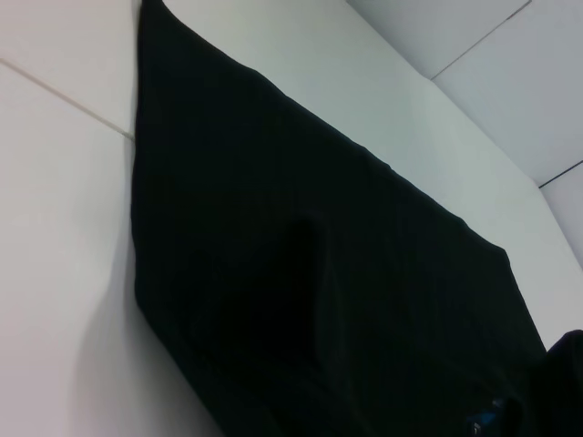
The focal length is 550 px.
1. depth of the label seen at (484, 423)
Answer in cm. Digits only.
41.5
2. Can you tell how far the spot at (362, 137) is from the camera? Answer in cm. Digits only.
57.6
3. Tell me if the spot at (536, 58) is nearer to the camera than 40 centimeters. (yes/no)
No.
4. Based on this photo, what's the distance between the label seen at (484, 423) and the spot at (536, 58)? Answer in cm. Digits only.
73.3
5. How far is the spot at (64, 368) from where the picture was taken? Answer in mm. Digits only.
211
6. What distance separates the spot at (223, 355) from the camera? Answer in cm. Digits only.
26.0
